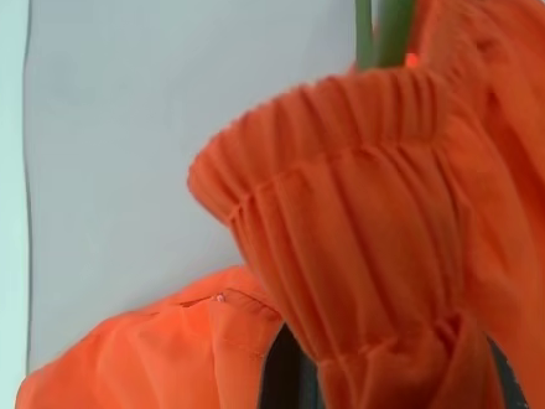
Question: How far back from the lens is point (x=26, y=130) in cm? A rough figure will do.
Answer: Approximately 37 cm

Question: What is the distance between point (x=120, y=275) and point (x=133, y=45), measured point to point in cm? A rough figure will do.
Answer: Approximately 17 cm

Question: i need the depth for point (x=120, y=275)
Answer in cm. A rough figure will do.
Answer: Approximately 29 cm

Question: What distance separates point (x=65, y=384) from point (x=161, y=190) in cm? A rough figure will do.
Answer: Approximately 15 cm

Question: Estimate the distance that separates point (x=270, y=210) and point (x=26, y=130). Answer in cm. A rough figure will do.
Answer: Approximately 36 cm

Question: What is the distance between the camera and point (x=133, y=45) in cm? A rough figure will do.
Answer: Approximately 37 cm

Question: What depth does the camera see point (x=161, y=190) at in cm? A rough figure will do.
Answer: Approximately 31 cm

